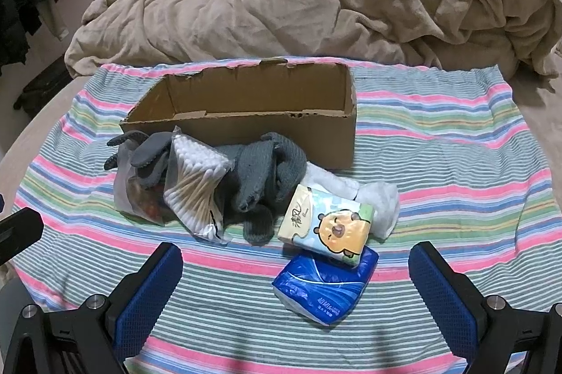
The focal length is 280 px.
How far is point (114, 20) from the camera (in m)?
0.528
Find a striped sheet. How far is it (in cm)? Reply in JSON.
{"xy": [228, 358], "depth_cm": 17.4}
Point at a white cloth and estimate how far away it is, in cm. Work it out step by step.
Position in the image: (380, 194)
Edges: (300, 181), (398, 215)
Span in the image = sqrt((398 - 300)^2 + (215 - 181)^2) = 104 px
Physical span: about 9.1 cm
Distance = focal length * physical span / span in the image = 280 * 9.1 / 104 = 24.5 cm
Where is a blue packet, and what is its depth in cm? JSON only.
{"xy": [322, 291], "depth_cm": 18.9}
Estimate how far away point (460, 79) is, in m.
0.386
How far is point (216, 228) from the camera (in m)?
0.227
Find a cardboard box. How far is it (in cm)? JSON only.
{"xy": [308, 103], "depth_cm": 35.4}
